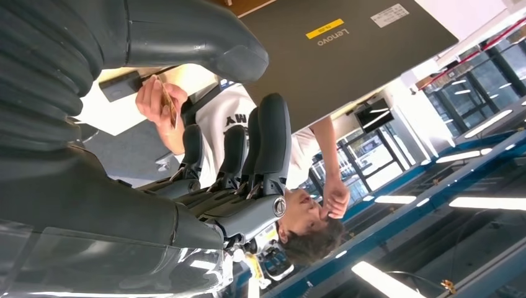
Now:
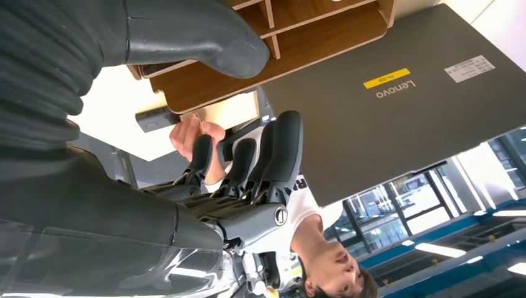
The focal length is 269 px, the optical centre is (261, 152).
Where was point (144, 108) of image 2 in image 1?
[107, 76]
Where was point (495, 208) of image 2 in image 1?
[437, 156]
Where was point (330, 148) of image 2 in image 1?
[284, 91]
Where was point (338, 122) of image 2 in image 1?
[288, 69]
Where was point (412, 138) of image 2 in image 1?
[349, 75]
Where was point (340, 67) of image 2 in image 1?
[285, 23]
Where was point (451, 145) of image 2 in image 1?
[379, 78]
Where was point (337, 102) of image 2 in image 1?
[286, 52]
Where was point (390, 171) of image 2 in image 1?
[333, 103]
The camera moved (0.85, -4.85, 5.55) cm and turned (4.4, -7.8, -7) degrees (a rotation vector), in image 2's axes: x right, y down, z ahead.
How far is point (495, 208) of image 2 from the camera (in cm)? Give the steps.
Match in image 1: (437, 156)
Lens distortion: small
Corrected for the turn = (437, 156) rotated by (-4.4, 7.8, 7) degrees = (493, 205)
Parallax in y = 205 - 208 = -3 px, too small to triangulate
Depth: about 496.4 cm
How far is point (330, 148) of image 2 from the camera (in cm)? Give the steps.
Match in image 1: (284, 91)
Lens distortion: small
Corrected for the turn = (284, 91) rotated by (-4.4, 7.8, 7) degrees = (327, 117)
Parallax in y = 117 - 148 = -31 px
Pixels from centre = 117 - 152 = -35 px
Depth = (focal length * move down - pixels from centre * move ahead) / parallax = (269 * (-4.85) - (-35) * 5.55) / (-31) = (-1304.65 - (-194.25)) / (-31) = -1110.4 / (-31) = 35.8 cm
